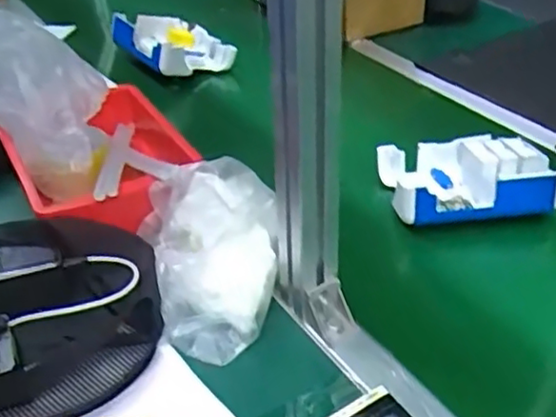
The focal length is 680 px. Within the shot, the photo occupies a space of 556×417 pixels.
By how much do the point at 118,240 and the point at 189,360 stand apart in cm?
16.3

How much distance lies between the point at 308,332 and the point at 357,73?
0.528 meters

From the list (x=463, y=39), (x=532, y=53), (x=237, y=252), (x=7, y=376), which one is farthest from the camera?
(x=463, y=39)

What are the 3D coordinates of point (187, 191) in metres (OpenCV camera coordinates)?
(-0.091, -0.017, 0.687)

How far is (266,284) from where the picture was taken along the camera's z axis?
0.618m

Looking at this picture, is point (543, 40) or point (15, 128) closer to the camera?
point (15, 128)

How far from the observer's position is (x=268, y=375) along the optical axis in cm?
58.1

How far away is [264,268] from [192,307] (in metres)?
0.073

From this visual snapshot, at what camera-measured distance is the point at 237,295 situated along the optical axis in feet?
2.009

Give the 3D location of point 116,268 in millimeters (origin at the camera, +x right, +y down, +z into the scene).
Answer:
(-158, 59, 672)

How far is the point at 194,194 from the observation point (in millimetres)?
685

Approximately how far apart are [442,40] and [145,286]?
2.929 ft

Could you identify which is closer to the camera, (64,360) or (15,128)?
(64,360)

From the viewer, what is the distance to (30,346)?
607 millimetres

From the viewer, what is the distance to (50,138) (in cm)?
80.4

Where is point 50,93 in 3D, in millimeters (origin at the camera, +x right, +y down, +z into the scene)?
(-263, -133, 798)

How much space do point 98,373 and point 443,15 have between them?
93.4 centimetres

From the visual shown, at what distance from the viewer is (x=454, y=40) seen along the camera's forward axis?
131.3 cm

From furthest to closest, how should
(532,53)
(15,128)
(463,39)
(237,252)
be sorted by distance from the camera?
(463,39) → (532,53) → (15,128) → (237,252)

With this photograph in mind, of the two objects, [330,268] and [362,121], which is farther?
[362,121]

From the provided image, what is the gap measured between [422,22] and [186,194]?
721 mm

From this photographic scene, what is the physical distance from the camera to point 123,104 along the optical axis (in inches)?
33.23

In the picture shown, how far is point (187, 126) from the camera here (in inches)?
43.52
